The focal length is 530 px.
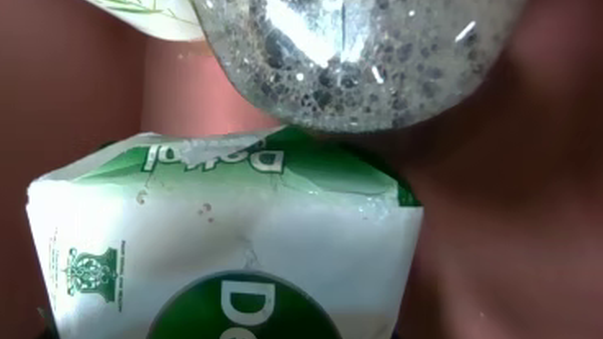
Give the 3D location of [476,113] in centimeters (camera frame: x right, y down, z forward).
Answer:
(4.8, -1.6, 15.7)

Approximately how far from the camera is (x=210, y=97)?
0.168 meters

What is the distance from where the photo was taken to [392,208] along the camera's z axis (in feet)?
0.226

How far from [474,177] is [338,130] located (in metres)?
0.102

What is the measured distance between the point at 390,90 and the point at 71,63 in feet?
0.327

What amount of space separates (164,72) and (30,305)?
8.5cm

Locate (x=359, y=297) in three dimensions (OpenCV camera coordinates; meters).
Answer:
(0.007, 0.016, 0.070)

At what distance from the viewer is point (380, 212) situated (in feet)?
0.224

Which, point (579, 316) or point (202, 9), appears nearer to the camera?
point (202, 9)

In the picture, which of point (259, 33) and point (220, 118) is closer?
point (259, 33)

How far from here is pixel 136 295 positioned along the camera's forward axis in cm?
6.9

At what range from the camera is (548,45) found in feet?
0.506

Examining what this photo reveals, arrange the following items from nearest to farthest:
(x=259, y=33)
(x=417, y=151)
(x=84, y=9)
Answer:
1. (x=259, y=33)
2. (x=84, y=9)
3. (x=417, y=151)

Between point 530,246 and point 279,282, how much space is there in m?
0.107

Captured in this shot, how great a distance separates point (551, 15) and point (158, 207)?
0.427 ft

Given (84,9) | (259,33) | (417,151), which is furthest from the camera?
(417,151)

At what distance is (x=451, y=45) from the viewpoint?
0.199 feet

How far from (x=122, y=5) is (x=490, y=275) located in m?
0.120

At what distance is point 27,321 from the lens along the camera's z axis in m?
0.117

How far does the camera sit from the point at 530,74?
15.5 centimetres

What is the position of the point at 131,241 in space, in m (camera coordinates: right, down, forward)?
(-0.023, 0.010, 0.069)

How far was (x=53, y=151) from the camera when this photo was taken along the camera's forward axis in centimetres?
12.5

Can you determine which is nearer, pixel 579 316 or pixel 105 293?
pixel 105 293
